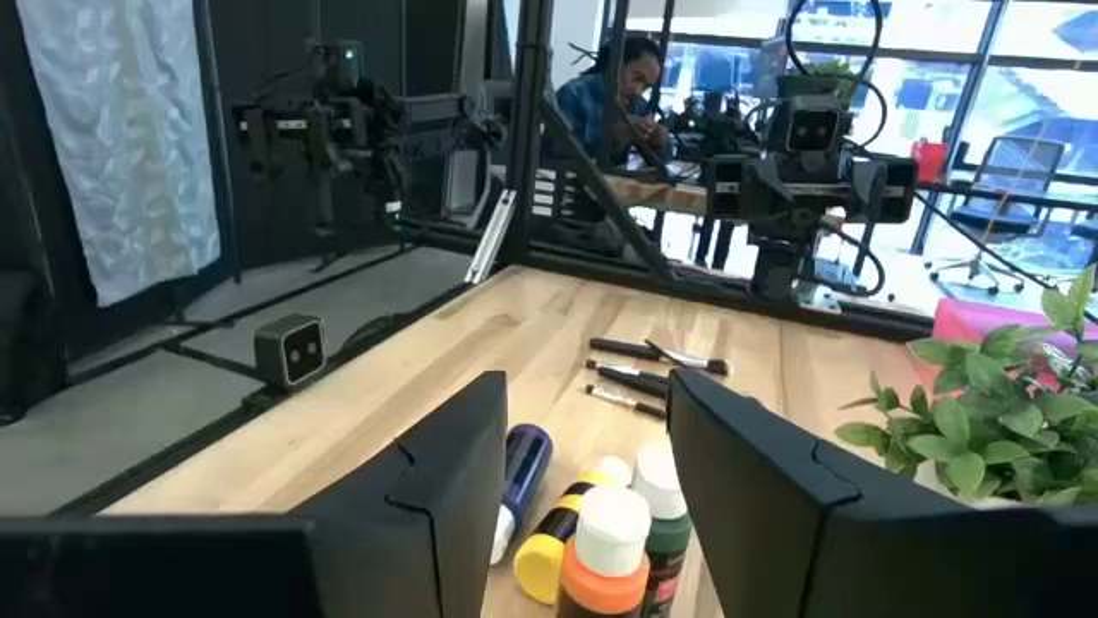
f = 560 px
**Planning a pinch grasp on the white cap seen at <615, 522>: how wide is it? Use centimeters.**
2.4 centimeters.

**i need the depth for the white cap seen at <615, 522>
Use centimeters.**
20.1 centimeters.

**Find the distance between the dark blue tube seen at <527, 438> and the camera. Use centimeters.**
36.1 centimeters.

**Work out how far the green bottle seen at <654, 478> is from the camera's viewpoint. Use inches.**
9.1 inches.

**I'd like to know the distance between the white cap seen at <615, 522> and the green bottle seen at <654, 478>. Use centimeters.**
3.7 centimeters.

